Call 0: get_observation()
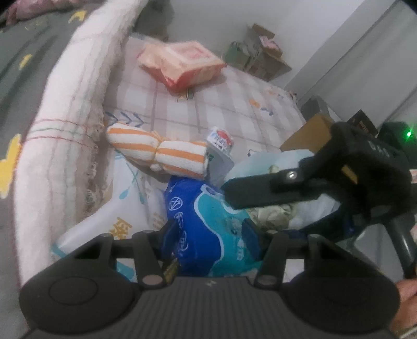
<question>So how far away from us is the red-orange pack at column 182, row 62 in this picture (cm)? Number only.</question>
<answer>31.4</answer>
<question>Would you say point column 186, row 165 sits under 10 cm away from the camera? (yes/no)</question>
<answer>No</answer>
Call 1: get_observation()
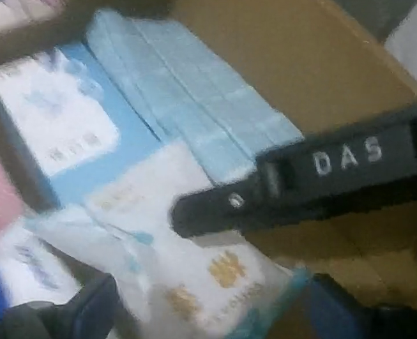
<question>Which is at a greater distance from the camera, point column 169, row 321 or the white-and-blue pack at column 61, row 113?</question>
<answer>white-and-blue pack at column 61, row 113</answer>
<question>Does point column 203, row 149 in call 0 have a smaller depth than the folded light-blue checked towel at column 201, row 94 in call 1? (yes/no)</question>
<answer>Yes</answer>
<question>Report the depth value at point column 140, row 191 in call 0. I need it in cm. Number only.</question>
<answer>17.3</answer>
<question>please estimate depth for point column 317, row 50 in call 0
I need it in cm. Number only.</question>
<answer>113.8</answer>
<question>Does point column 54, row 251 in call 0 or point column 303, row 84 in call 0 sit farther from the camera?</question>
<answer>point column 303, row 84 in call 0</answer>
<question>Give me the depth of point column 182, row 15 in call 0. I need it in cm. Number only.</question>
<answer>121.4</answer>
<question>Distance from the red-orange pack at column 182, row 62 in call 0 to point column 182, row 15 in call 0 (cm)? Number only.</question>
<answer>150.7</answer>
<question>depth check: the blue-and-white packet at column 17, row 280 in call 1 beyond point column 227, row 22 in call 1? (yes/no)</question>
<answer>No</answer>
